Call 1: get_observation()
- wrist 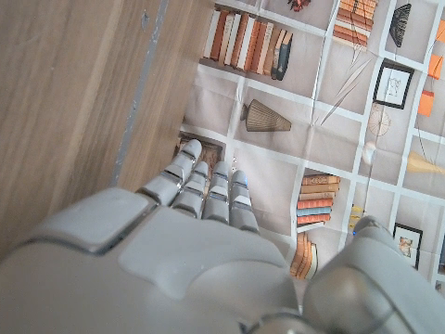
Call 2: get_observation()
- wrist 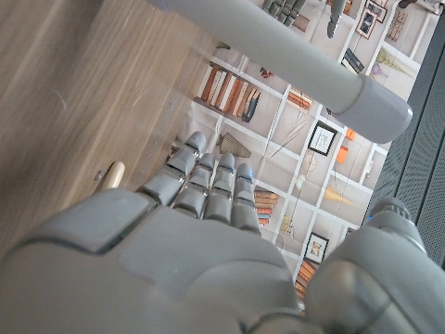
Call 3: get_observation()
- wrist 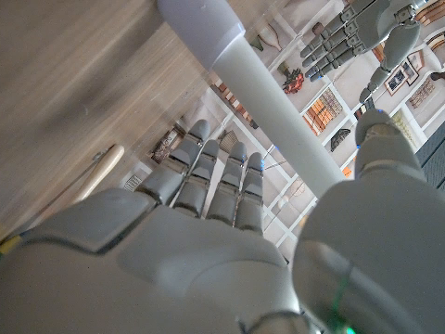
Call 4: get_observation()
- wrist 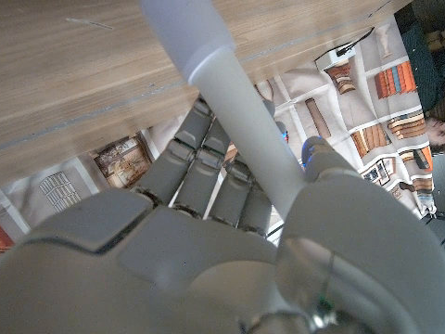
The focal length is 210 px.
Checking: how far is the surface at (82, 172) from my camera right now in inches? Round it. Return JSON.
{"estimate_in": 23}
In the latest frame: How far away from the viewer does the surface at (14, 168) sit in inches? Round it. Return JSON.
{"estimate_in": 17}
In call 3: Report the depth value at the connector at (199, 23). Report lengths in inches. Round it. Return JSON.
{"estimate_in": 5}
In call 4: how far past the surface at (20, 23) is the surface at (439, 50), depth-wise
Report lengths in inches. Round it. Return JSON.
{"estimate_in": 43}
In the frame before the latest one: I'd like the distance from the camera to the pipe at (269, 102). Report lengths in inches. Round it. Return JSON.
{"estimate_in": 5}
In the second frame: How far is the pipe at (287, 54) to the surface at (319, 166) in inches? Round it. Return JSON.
{"estimate_in": 31}
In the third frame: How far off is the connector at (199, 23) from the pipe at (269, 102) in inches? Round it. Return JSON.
{"estimate_in": 2}
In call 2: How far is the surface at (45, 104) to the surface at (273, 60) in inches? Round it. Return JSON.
{"estimate_in": 6}
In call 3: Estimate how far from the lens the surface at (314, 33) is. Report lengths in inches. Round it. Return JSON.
{"estimate_in": 31}
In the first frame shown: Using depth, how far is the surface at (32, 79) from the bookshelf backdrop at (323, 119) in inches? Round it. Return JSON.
{"estimate_in": 22}
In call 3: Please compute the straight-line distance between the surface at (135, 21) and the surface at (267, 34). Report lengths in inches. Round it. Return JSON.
{"estimate_in": 30}
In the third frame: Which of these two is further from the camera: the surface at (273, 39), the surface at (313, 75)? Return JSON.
{"estimate": "surface at (273, 39)"}
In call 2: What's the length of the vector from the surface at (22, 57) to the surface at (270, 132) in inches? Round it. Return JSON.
{"estimate_in": 29}
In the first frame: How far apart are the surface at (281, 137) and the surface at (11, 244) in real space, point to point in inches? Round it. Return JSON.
{"estimate_in": 20}
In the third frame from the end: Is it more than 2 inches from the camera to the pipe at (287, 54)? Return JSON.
{"estimate": true}
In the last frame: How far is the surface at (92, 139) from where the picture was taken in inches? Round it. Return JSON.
{"estimate_in": 19}
